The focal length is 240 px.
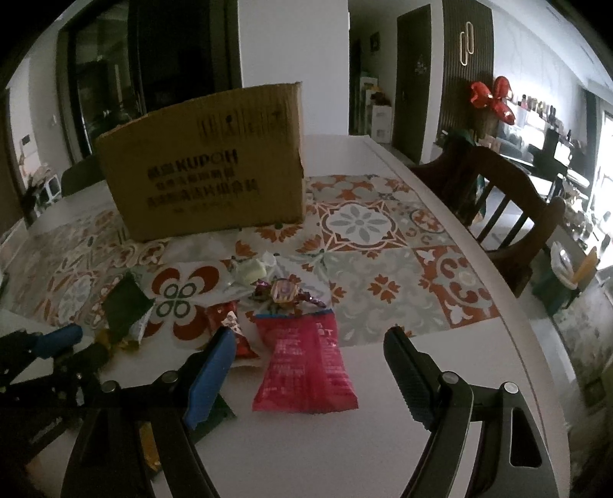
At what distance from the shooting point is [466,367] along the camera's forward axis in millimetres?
131

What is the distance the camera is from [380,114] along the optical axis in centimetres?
274.8

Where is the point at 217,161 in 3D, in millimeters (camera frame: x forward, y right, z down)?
(196, -88, -97)

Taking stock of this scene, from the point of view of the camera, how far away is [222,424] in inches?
4.44

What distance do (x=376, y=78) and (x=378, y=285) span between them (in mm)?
4121

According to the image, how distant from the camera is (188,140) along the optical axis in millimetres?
175

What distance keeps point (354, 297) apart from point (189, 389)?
143 mm

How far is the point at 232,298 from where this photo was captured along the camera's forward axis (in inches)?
7.32

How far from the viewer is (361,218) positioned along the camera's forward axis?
267 mm

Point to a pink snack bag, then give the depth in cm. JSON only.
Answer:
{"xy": [307, 364], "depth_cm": 12.2}

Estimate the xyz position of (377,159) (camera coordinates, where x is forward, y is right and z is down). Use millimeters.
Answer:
(425, 133, -208)

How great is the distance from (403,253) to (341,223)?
0.254ft

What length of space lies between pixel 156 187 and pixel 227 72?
1372mm

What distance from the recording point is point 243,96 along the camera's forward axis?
0.157m

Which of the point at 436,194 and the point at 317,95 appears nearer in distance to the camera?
the point at 436,194

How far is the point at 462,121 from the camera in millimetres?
1712

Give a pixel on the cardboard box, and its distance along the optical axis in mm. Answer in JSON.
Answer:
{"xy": [207, 172], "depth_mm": 203}

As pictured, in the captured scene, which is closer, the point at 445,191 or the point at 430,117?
the point at 445,191
